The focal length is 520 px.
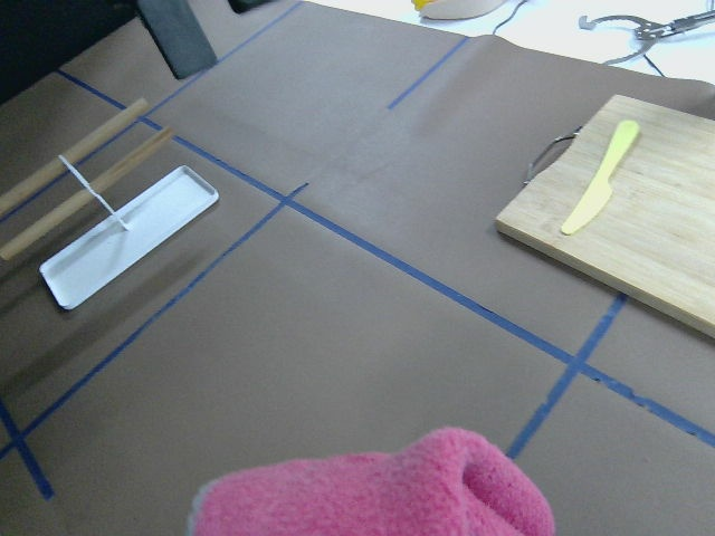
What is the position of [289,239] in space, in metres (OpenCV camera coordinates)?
(-0.083, -0.032, 0.623)

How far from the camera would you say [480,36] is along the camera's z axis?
789mm

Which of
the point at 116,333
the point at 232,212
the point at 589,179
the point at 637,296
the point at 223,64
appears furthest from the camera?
the point at 223,64

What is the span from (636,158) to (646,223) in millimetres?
92

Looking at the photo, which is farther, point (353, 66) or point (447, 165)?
point (353, 66)

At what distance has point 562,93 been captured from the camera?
0.66 meters

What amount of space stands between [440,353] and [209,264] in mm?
311

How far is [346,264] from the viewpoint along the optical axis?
0.58 meters

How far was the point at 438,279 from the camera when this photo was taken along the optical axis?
0.53 metres

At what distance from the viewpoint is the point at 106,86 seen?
3.304 ft

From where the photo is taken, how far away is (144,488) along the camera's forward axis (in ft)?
1.55

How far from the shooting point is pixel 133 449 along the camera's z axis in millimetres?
502

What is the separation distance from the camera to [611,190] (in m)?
0.53

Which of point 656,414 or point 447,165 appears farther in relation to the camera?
point 447,165

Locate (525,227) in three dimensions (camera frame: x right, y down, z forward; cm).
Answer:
(17.0, -4.0, 52.8)

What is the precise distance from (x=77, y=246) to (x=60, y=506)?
36.2 cm

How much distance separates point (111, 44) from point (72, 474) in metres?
0.97

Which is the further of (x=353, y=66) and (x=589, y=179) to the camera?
(x=353, y=66)

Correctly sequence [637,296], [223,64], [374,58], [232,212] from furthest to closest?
1. [223,64]
2. [374,58]
3. [232,212]
4. [637,296]

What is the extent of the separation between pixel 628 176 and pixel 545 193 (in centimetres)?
8.3

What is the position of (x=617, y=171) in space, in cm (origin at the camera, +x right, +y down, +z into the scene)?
(27.1, -10.0, 54.1)

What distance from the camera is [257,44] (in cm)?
96.0

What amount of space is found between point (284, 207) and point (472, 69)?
0.34m
